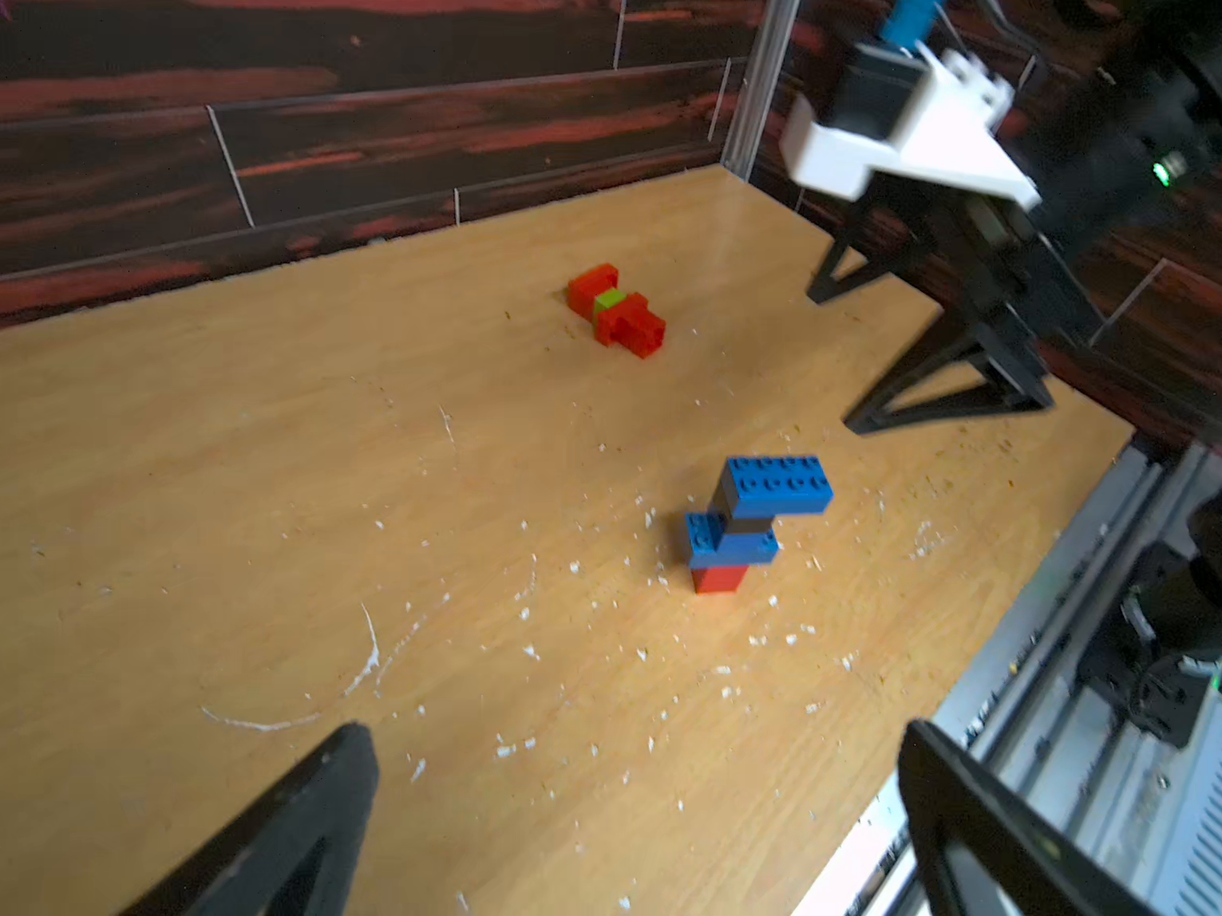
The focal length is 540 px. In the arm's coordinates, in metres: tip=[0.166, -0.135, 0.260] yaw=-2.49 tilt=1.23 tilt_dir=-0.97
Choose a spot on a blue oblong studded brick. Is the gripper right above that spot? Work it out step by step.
Blue oblong studded brick: pixel (768, 485)
Spot straight below the gripper: (553, 905)
Error right in the picture ≈ 0.112 m
Error up in the picture ≈ 0.183 m
Picture right, in the arm's axes = (cos(yaw), sin(yaw)) = (cos(-2.49), sin(-2.49)) = (-0.795, -0.606)
Picture up, in the arm's axes = (-sin(yaw), cos(yaw)) = (0.606, -0.795)
Move = error right × picture right + error up × picture up = 0.112 × (-0.795, -0.606) + 0.183 × (0.606, -0.795) = (0.022, -0.213) m
Goal = tip + move = (0.166, -0.135) + (0.022, -0.213) = (0.188, -0.348) m
Distance to move = √(0.022² + (-0.213)²) = 0.214 m
Lined up (within 0.02 m)? 0.214 ≥ 0.02, so no
